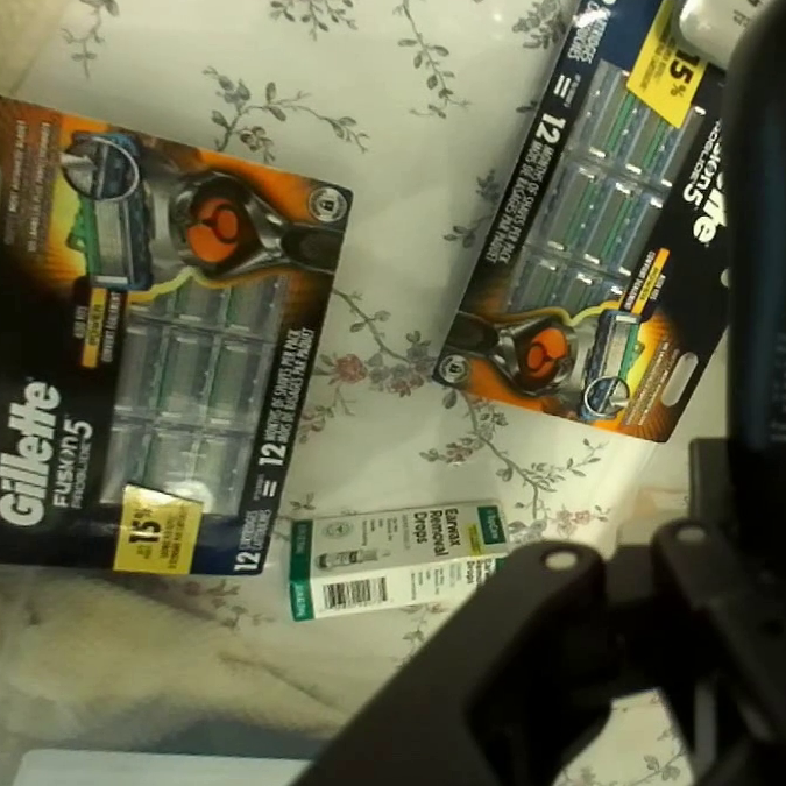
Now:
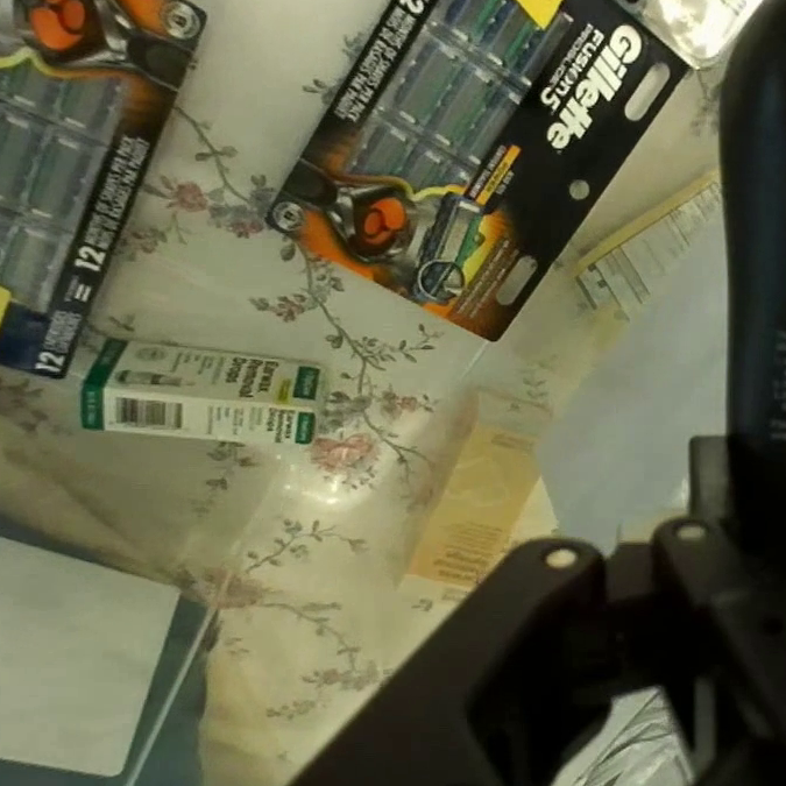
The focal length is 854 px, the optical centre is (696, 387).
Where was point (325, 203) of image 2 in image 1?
[487, 348]
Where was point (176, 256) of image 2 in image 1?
[344, 428]
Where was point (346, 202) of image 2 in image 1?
[507, 342]
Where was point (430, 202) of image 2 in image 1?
[587, 323]
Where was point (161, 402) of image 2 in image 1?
[365, 580]
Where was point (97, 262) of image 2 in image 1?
[279, 456]
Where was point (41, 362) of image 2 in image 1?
[239, 563]
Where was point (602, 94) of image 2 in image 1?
hidden
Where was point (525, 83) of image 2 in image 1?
[666, 185]
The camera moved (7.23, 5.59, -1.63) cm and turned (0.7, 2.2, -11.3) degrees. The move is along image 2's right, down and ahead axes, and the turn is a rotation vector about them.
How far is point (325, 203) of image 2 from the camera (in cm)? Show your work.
Same point in image 1: (487, 348)
Lens distortion: small
With the camera's turn undone = (487, 348) rotated by (-0.7, -2.2, 11.3) degrees = (463, 314)
Parallax in x = 463 − 325 = 138 px
Pixels from centre = 463 − 696 = -233 px
Depth = (focal length × move right − pixels from centre × move ahead) / parallax = (854 × 7.23 − (-233) × (-1.63)) / 138 = (6174.42 − 379.79) / 138 = 5794.63 / 138 = 42.0 cm
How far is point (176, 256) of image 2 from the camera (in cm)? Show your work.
Same point in image 1: (344, 428)
Lens distortion: small
With the camera's turn undone = (344, 428) rotated by (-0.7, -2.2, 11.3) degrees = (303, 365)
Parallax in x = 303 − 176 = 127 px
Pixels from centre = 303 − 696 = -393 px
Depth = (focal length × move right − pixels from centre × move ahead) / parallax = (854 × 7.23 − (-393) × (-1.63)) / 127 = (6174.42 − 640.59) / 127 = 5533.83 / 127 = 43.6 cm
